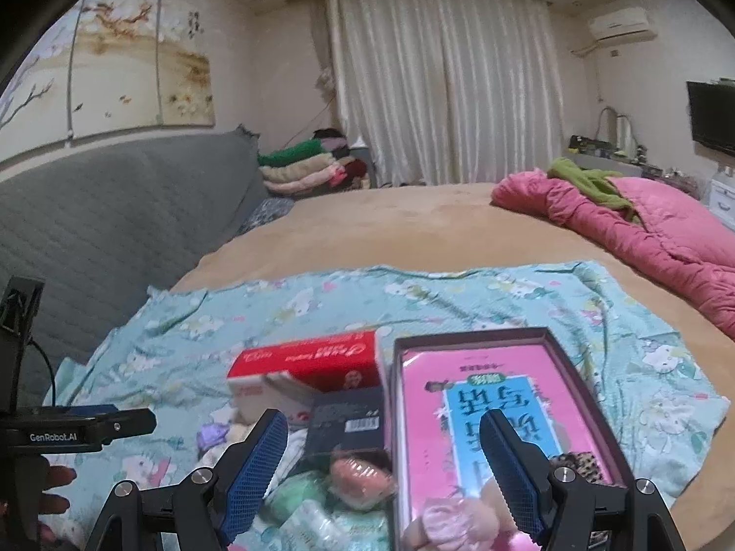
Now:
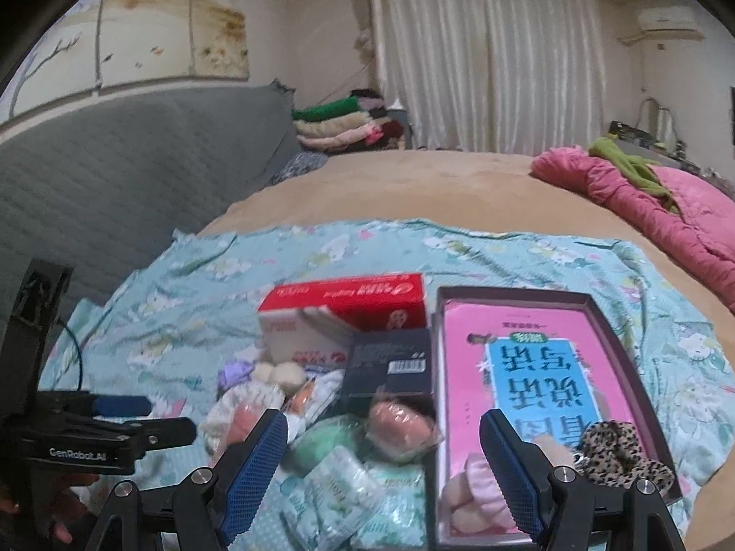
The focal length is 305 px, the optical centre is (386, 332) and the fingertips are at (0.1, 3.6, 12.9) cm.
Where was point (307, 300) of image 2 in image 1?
[270, 366]
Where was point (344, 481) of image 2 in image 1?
[312, 531]
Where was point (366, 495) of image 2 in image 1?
[332, 542]
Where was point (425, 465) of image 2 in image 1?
[387, 511]
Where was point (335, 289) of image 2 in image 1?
[295, 353]
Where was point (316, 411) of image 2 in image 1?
[286, 468]
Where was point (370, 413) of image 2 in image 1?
[331, 469]
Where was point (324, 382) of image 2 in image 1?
[292, 441]
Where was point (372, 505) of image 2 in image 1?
[339, 550]
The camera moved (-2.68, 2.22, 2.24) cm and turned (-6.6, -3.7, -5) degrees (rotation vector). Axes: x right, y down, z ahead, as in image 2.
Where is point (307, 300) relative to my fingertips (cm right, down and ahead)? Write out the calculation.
Match in image 1: (270, 366)
Lens distortion: too large to triangulate
Depth by eye: about 30.3 cm
Right of the camera: about -8.1 cm
Down from the camera: about -3.2 cm
From the fingertips = (right, down, depth) - fingertips = (-8.1, -3.2, 30.3) - (0.1, 3.6, 12.9) = (-8.2, -6.8, 17.4) cm
Between the fingers? no
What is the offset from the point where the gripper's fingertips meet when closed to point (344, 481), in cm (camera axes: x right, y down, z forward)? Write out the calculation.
Match in image 1: (312, 531)
Lens distortion: too large to triangulate
Depth by eye: about 19.0 cm
Right of the camera: about -2.9 cm
Down from the camera: about 10.2 cm
From the fingertips = (right, down, depth) - fingertips = (-2.9, 10.2, 19.0) - (0.1, 3.6, 12.9) = (-3.0, 6.6, 6.1) cm
Between the fingers? no
